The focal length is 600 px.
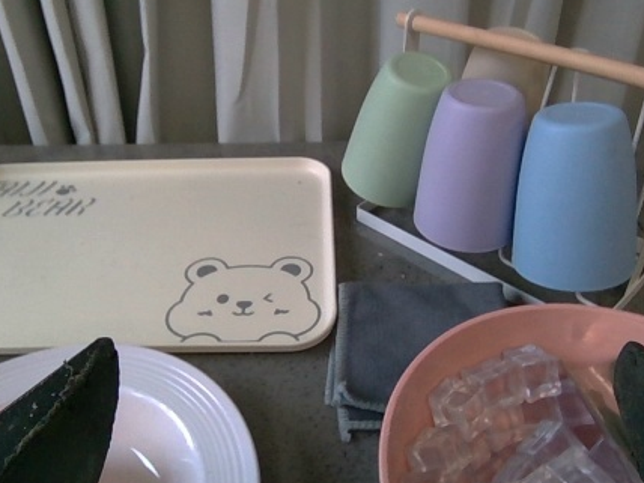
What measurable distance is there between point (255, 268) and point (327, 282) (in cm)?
6.3

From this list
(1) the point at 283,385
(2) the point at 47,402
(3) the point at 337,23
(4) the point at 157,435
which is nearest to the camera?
(2) the point at 47,402

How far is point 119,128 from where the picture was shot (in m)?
0.682

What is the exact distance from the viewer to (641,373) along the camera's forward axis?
0.309 ft

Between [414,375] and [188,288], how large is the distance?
244 millimetres

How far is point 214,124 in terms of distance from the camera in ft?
2.279

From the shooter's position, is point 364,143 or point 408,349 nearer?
point 408,349

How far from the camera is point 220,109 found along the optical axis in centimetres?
66.4

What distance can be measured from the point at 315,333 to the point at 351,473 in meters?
0.111

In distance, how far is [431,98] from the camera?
0.415 m

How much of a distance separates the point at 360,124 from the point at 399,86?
0.181ft

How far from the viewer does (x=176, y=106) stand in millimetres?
679

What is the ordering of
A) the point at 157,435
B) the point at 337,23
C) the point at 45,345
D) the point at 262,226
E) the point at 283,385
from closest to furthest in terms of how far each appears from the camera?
the point at 157,435, the point at 283,385, the point at 45,345, the point at 262,226, the point at 337,23

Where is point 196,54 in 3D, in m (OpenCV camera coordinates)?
(-0.136, -0.203, 0.643)

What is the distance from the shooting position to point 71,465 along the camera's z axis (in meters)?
0.084

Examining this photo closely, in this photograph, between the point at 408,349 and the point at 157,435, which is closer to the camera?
the point at 157,435

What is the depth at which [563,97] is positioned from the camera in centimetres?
46.8

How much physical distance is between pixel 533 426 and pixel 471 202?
155mm

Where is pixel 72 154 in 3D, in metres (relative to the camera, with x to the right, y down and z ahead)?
(-0.283, -0.099, 0.674)

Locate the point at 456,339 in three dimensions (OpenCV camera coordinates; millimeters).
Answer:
(67, 49, 301)

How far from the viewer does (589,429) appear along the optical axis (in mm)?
301

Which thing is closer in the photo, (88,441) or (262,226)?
(88,441)

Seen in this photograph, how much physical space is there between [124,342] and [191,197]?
0.196 meters
